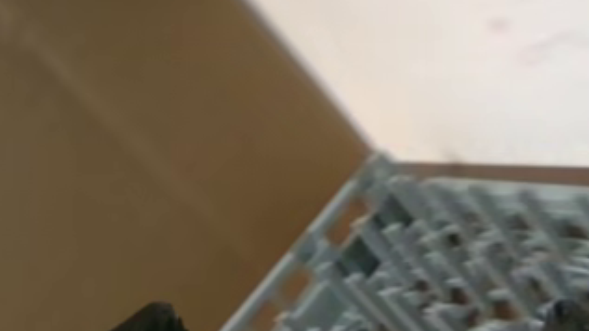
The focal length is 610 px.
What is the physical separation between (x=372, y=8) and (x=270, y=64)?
20.4 centimetres

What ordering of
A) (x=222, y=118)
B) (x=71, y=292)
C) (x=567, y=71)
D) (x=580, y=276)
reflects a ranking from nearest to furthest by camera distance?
(x=580, y=276), (x=567, y=71), (x=71, y=292), (x=222, y=118)

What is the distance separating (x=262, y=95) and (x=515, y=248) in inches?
15.36

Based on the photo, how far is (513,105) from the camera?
0.529 metres

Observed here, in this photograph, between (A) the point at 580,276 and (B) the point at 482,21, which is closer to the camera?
(A) the point at 580,276

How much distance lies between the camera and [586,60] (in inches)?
16.93

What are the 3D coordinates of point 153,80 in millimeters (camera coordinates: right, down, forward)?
(-157, -97, 695)

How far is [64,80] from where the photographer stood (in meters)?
0.657

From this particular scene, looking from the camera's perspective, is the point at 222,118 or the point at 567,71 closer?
the point at 567,71

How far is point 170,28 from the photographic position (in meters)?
0.700

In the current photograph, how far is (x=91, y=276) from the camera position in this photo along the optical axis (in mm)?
683

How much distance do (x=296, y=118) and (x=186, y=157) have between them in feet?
0.484

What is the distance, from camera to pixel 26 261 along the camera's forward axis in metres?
0.655

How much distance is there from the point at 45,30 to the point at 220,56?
0.618 ft

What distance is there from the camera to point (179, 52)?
705 millimetres

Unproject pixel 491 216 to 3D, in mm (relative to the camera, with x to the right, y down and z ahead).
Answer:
(157, 40, 470)

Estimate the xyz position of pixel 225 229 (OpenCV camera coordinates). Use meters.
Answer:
(-0.080, 0.075, 0.743)

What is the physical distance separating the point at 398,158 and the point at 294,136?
13.8 centimetres

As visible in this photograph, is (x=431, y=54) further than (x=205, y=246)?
No

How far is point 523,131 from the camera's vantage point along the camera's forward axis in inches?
21.46

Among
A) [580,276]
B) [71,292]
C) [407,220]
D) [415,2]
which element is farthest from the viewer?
[71,292]

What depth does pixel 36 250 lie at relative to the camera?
65.9 cm

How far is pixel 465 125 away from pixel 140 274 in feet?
1.294
